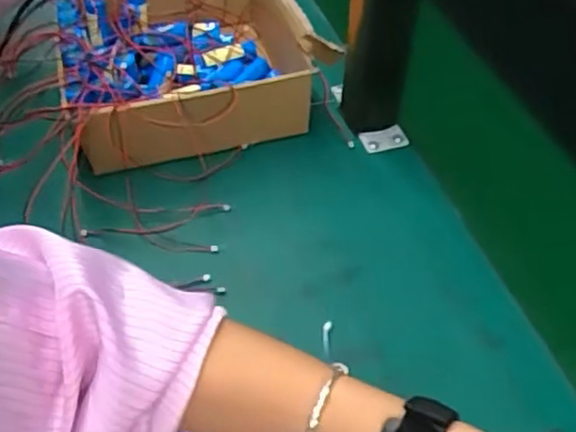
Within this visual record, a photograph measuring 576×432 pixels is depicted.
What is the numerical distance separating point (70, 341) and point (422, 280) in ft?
0.899

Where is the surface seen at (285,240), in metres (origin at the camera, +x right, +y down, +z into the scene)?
(-0.002, 0.020, 0.526)

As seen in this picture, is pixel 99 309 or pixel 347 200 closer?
pixel 99 309

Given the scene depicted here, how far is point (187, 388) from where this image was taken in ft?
1.126

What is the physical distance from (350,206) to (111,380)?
27.9 cm

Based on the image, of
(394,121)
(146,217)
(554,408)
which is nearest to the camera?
(554,408)

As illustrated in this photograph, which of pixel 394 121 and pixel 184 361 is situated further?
pixel 394 121

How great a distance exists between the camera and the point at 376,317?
483 mm

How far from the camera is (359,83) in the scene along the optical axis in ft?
1.882

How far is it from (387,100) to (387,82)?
0.75 inches

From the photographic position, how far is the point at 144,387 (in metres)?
0.327

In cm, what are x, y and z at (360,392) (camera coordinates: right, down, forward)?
(3.7, 9.0, 33.8)

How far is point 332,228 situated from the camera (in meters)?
0.533

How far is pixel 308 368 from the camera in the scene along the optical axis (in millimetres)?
350

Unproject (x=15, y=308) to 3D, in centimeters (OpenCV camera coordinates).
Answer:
(-12.5, 4.2, 30.3)

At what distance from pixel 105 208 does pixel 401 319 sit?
0.249m

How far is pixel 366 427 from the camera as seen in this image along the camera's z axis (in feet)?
1.064

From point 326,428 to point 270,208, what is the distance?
0.253 meters

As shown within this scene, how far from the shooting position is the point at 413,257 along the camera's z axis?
514 millimetres

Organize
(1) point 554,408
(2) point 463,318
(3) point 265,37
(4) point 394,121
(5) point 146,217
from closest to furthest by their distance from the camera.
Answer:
(1) point 554,408 < (2) point 463,318 < (5) point 146,217 < (4) point 394,121 < (3) point 265,37

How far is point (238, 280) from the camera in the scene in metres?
0.500

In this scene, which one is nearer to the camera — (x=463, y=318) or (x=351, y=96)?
(x=463, y=318)

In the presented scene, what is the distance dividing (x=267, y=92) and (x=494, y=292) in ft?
0.799
